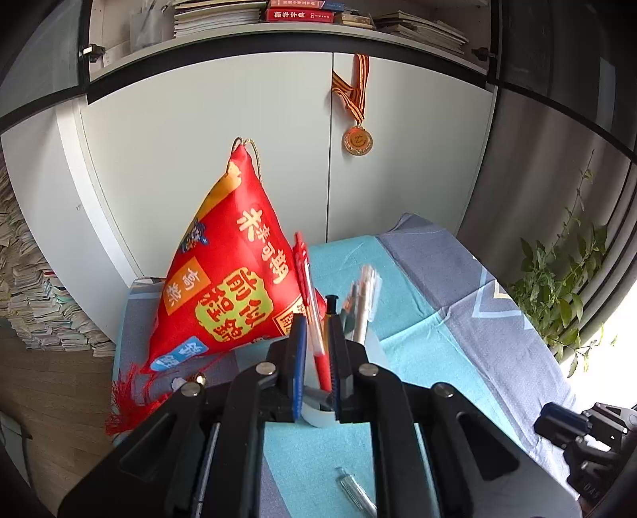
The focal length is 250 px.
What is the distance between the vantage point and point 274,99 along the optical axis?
1.256 ft

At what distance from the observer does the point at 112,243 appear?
41.8 centimetres

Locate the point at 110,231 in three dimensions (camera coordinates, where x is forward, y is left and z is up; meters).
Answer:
(0.412, 0.490, 0.068)

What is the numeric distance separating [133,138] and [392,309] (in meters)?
0.542

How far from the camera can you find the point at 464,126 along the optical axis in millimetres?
527

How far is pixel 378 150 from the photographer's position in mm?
523

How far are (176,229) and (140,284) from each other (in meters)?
0.205

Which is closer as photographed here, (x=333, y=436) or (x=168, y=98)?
(x=333, y=436)

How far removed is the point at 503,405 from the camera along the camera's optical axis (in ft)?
0.617

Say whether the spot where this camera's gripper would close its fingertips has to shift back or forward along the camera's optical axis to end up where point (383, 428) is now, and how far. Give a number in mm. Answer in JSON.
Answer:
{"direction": "back", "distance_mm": 79}

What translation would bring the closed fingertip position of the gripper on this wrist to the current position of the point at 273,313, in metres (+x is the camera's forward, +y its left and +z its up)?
(0.081, 0.041, -0.013)

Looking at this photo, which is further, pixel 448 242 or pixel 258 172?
pixel 258 172

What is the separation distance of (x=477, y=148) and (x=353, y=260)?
24.07 inches

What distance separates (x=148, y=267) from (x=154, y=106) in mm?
399

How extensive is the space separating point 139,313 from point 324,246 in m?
0.305

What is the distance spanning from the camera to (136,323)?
26.2cm

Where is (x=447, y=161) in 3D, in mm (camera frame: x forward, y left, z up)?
(599, -370, 286)

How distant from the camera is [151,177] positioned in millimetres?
392

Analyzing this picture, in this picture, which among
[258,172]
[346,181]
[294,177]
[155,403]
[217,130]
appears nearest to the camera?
[155,403]

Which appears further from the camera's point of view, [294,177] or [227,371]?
[294,177]

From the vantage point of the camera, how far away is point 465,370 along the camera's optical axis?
0.230m

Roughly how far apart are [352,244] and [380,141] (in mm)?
287

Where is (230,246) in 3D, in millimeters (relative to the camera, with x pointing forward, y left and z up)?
(181, 70, 11)

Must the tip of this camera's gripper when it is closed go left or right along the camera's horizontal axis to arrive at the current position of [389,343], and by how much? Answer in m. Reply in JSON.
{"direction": "right", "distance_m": 0.080}

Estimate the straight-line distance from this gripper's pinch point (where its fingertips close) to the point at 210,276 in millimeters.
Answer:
99

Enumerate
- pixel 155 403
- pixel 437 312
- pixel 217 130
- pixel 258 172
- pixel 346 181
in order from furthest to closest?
pixel 346 181
pixel 258 172
pixel 217 130
pixel 437 312
pixel 155 403

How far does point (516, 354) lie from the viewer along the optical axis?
0.767ft
